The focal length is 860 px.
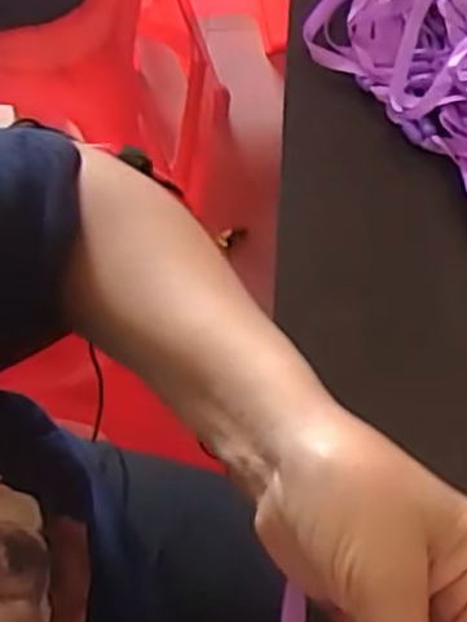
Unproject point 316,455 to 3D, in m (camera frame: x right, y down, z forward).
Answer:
(0.029, 0.050, 0.298)

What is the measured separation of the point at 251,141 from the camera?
1.575m

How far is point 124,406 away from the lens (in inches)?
31.16

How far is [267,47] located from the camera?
1.599 meters

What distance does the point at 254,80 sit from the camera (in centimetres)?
165.1

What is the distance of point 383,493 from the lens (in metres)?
0.284

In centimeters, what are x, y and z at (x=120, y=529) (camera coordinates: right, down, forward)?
(-6.5, 13.0, 54.0)

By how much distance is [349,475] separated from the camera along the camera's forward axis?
28.9cm

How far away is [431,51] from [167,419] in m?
0.417

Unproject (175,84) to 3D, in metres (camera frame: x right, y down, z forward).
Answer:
(-0.099, -0.401, 1.520)

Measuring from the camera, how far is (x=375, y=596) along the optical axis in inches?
10.93

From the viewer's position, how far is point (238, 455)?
334mm

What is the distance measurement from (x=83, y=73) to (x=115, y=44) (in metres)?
0.052

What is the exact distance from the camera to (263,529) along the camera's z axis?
0.328 m

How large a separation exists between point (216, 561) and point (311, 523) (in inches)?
10.01

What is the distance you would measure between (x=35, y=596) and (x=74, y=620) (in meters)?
0.034
